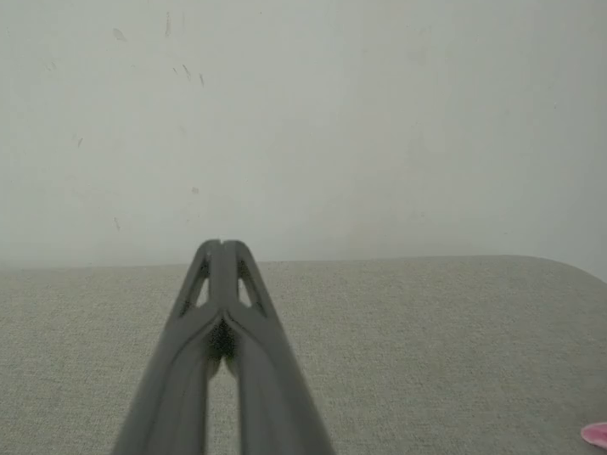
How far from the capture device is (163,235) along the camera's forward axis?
0.627 m

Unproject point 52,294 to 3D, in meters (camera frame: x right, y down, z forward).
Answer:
(-0.257, 0.070, 0.394)

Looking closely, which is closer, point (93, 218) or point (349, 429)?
point (349, 429)

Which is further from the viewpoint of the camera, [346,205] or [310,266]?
[346,205]

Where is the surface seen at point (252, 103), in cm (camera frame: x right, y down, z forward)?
(-7.2, -17.3, 58.5)

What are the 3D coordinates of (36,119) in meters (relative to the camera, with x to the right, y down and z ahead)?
(-0.378, -0.156, 0.544)

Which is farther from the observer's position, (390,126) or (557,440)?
(390,126)

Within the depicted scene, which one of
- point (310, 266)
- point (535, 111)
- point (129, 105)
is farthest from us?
point (535, 111)

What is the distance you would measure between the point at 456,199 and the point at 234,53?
38.8 cm

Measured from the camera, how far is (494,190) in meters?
0.680

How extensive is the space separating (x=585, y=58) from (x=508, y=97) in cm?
11.1

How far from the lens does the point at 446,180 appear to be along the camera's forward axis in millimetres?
664

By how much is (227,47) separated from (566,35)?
455 mm

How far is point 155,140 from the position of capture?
58.0cm

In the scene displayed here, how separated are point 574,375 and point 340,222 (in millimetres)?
378

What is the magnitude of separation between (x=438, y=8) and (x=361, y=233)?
0.321 metres

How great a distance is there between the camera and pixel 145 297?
1.291ft

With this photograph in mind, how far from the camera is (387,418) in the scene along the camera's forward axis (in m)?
0.274

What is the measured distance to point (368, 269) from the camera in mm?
476

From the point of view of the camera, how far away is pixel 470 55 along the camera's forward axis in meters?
0.610

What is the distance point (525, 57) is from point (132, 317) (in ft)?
1.988

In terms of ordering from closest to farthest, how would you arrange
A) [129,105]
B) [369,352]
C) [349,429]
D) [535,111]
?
[349,429], [369,352], [129,105], [535,111]

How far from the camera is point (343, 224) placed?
0.664 m
